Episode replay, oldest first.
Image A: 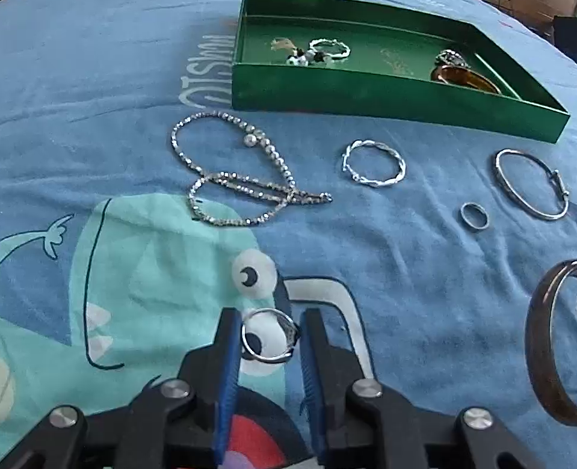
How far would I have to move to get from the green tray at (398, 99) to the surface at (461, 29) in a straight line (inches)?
10.6
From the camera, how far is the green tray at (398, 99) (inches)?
9.6
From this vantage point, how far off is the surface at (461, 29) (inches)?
15.4
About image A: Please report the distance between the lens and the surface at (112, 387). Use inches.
5.3
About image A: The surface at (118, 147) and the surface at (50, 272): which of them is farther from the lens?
surface at (118, 147)
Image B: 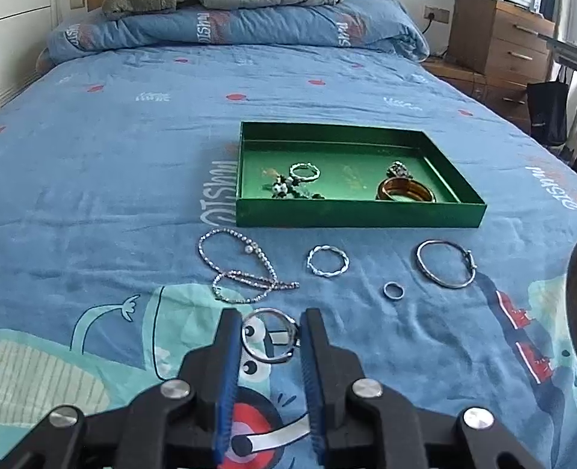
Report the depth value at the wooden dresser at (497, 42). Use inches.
58.9
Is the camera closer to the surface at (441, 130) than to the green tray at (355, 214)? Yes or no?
no
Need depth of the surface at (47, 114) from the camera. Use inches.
26.0
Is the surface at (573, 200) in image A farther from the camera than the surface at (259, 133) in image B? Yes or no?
no
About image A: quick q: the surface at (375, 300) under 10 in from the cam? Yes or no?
yes
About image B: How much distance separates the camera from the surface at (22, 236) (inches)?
13.9
